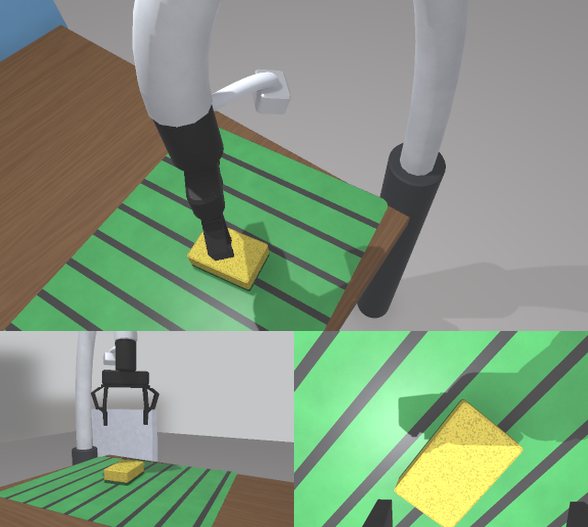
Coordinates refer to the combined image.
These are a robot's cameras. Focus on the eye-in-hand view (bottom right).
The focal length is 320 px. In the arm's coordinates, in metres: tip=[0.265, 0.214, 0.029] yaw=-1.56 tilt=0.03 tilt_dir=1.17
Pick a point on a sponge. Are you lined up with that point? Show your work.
Sponge: pixel (457, 466)
Where the gripper would land: (465, 462)
Error right in the image ≈ -0.007 m
Error up in the image ≈ -0.003 m
Image right, in the arm's axes = (cos(yaw), sin(yaw)) = (cos(-1.56), sin(-1.56)) = (0.011, -1.000)
Image up, in the arm's axes = (-sin(yaw), cos(yaw)) = (1.000, 0.011)
Move = error right × image right + error up × image up = -0.007 × (0.011, -1.000) + (-0.003) × (1.000, 0.011) = (-0.003, 0.007) m
New position = tip + move = (0.265, 0.214) + (-0.003, 0.007) = (0.262, 0.221) m
Distance to move = √((-0.003)² + 0.007²) = 0.008 m
Lined up (within 0.02 m)? 0.008 < 0.02, so yes
